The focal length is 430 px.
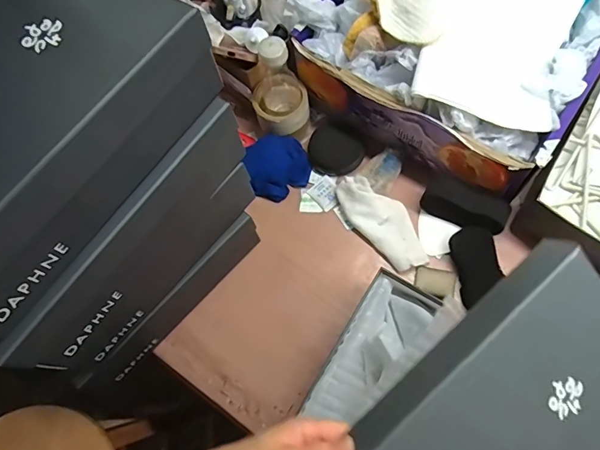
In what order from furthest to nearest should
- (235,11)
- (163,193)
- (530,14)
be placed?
(235,11), (530,14), (163,193)

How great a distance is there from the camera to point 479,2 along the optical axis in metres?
0.58

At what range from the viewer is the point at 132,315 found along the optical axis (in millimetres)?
523

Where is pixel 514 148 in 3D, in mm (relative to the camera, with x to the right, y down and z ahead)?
(296, -105, 572)

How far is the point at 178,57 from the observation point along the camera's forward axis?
36.2 centimetres

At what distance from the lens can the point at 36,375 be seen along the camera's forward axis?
4.395ft

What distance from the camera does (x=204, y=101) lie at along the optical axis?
425 millimetres

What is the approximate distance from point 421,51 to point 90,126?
0.42 meters

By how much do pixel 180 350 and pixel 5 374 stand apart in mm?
1017

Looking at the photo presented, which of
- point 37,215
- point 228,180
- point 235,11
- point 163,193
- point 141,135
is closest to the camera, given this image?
point 37,215

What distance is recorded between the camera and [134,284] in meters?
0.47

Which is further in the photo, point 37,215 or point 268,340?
point 268,340

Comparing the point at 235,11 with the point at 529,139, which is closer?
the point at 529,139

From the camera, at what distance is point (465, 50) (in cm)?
57.0

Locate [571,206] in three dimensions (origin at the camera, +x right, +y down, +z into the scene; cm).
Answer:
(41.7, -2.8, 63.1)

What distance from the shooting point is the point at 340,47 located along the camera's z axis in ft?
2.07

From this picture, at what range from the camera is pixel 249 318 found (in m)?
0.65

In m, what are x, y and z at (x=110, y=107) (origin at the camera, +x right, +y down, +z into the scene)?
(-0.142, -0.088, 0.330)

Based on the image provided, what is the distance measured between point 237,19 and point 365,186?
0.37 m

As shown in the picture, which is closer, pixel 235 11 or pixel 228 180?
pixel 228 180

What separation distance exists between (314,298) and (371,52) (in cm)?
36.5

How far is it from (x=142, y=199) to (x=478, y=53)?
18.66 inches

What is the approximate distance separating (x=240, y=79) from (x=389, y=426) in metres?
0.59
